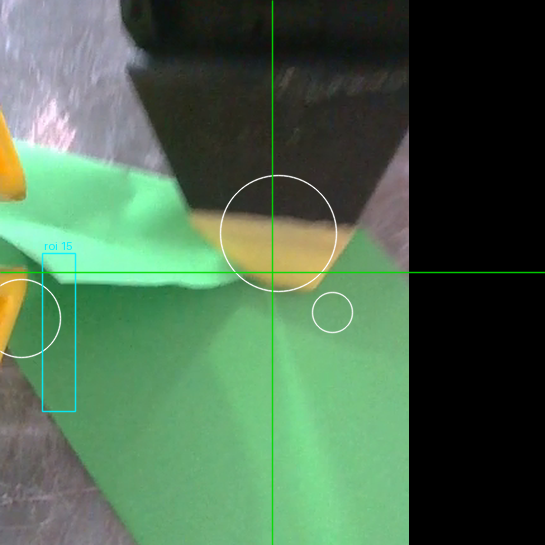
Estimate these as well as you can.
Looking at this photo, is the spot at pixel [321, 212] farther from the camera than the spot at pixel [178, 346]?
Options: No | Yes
No

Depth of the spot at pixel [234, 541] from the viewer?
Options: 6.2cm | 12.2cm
12.2cm

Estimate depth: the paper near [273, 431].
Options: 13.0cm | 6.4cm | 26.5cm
13.0cm

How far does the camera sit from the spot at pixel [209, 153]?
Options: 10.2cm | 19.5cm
10.2cm

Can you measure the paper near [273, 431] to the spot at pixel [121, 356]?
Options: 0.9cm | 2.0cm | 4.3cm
4.3cm

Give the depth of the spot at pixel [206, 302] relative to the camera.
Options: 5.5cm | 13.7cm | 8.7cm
13.7cm

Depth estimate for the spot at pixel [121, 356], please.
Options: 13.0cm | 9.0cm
13.0cm

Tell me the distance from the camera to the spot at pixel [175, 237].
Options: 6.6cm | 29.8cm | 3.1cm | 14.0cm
14.0cm

